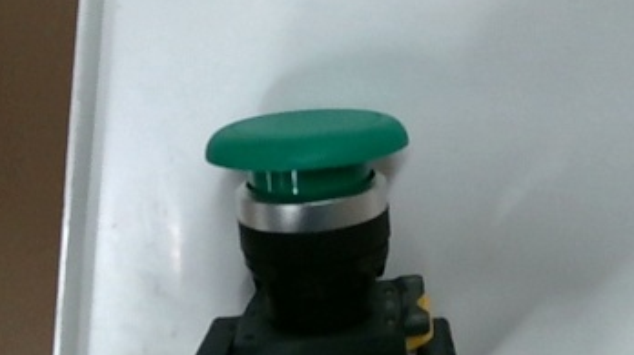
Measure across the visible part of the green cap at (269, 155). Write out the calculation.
Real size ≈ 3.4 cm
Opposite edges: (206, 155), (387, 155)
Size in the image = 387 - 206 = 181 px
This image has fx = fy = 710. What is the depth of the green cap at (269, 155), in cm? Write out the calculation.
Depth = focal length · real size / size in the image = 710 · 3.4 / 181 = 13.3 cm
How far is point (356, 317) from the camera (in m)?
0.133
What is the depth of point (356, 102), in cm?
19.8
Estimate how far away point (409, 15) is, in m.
0.196
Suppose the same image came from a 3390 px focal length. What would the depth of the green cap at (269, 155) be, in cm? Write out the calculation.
Depth = focal length · real size / size in the image = 3390 · 3.4 / 181 = 63.7 cm
